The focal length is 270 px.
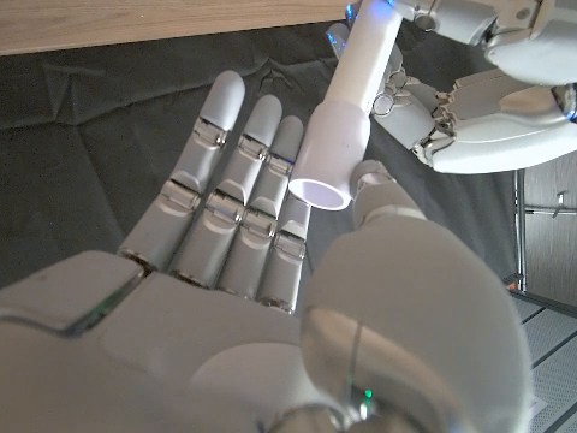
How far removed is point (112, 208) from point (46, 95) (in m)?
0.200

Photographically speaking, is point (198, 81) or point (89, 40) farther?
point (198, 81)

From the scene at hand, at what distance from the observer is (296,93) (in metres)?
0.619

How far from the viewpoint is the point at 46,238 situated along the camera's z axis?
1.455 ft

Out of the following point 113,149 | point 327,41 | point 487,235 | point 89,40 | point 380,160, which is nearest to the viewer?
point 89,40

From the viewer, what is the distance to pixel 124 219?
49.5cm

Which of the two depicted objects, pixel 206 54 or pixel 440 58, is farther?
pixel 440 58

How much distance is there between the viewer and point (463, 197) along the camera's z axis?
89.8cm

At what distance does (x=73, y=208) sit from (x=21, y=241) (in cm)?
9.8

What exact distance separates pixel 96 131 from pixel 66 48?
12.0 cm

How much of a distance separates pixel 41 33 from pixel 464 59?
1.012 m

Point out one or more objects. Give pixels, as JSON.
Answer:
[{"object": "white pipe", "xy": [363, 79]}]

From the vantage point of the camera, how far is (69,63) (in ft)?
1.415

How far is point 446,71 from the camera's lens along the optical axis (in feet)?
2.709

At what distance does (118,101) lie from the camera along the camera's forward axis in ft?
1.544

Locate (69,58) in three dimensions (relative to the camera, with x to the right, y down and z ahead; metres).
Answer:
(-0.374, -0.248, 0.430)

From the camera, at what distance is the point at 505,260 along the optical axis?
101.6 cm

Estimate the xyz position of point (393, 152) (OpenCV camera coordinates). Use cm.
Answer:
(28.0, -16.0, 76.0)
